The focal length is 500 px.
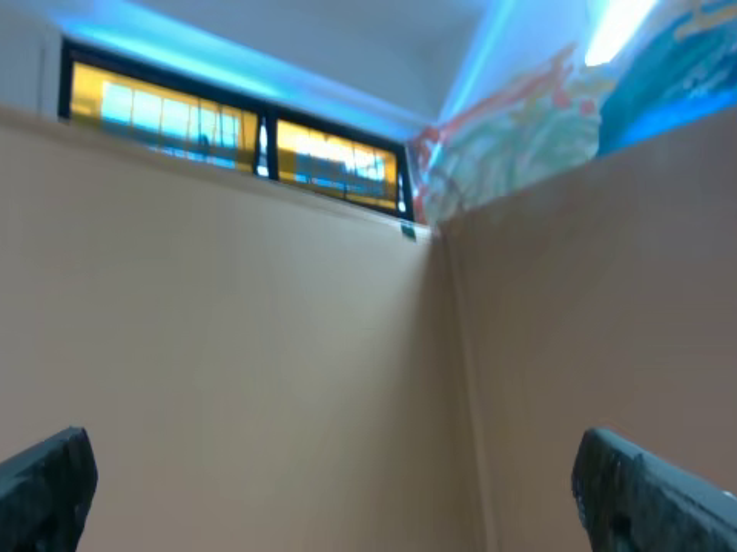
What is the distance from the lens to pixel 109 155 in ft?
2.38

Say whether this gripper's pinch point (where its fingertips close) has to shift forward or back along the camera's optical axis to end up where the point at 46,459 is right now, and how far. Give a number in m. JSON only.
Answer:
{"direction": "back", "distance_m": 0.018}

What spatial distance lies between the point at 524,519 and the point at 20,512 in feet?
3.70

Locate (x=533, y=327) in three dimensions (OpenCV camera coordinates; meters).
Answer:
(0.340, 0.107, 1.050)

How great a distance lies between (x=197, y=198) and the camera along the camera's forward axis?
2.631ft

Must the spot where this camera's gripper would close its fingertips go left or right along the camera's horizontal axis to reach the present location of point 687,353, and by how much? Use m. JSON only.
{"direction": "right", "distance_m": 0.537}

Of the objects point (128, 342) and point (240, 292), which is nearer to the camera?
point (128, 342)

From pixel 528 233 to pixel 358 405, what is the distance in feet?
1.67

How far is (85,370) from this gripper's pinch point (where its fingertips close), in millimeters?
651

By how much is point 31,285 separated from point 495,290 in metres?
0.87

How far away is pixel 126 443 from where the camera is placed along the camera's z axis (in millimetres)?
639

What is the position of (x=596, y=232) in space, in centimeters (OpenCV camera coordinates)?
(43.7, -8.4, 98.0)

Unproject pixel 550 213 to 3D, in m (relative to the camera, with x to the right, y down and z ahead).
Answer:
(0.373, -0.128, 1.046)

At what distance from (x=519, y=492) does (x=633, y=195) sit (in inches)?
24.85

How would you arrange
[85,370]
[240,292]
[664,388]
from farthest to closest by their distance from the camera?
[664,388] > [240,292] > [85,370]

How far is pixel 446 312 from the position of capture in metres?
1.17

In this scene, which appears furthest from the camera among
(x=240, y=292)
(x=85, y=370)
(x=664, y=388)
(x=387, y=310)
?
(x=387, y=310)

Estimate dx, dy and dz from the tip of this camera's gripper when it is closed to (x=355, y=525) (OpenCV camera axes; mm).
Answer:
(-17, 404, 773)

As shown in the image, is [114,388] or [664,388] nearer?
[114,388]

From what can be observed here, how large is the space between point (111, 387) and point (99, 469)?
10.4 centimetres

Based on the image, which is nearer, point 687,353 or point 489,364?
point 687,353

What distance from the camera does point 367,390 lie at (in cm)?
95.6

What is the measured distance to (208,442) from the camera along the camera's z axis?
0.72 meters

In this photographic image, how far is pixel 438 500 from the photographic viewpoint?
1020mm

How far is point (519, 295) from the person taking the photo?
107.6 centimetres

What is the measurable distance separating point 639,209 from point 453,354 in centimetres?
48.0

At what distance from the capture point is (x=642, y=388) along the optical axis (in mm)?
897
